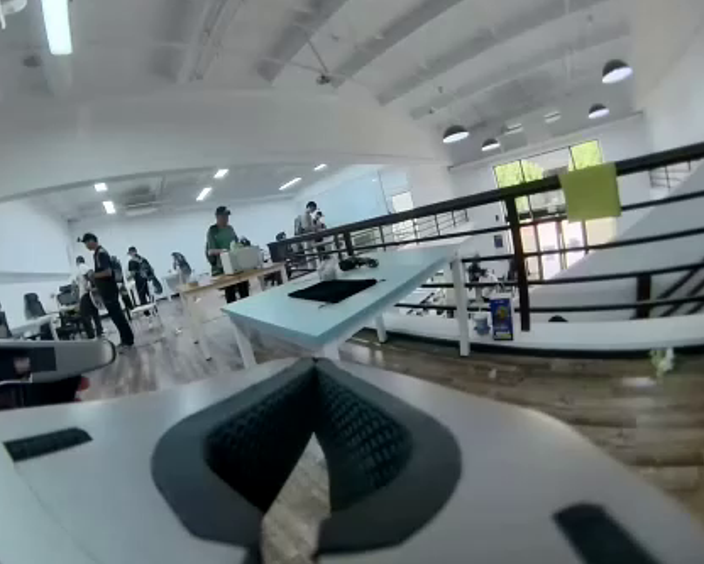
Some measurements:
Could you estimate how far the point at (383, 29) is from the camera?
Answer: 2.73 metres.
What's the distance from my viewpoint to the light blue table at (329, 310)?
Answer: 0.87 metres.
